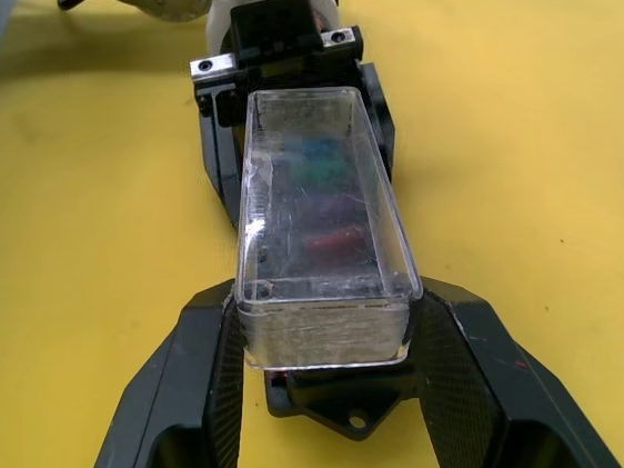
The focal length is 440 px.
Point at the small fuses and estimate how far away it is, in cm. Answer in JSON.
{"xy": [318, 200], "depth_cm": 10.9}
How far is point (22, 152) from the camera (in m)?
0.21
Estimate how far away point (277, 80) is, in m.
0.18
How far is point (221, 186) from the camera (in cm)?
16.5
